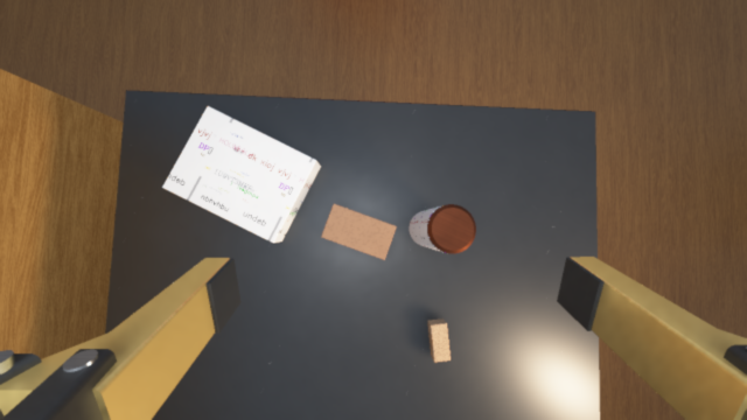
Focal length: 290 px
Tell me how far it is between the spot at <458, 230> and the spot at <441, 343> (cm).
20
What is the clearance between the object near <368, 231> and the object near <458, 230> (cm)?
2
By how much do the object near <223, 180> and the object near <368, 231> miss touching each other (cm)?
5
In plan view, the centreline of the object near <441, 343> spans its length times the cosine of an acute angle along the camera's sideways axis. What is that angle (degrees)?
85
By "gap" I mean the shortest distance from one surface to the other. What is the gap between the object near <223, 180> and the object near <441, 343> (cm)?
25
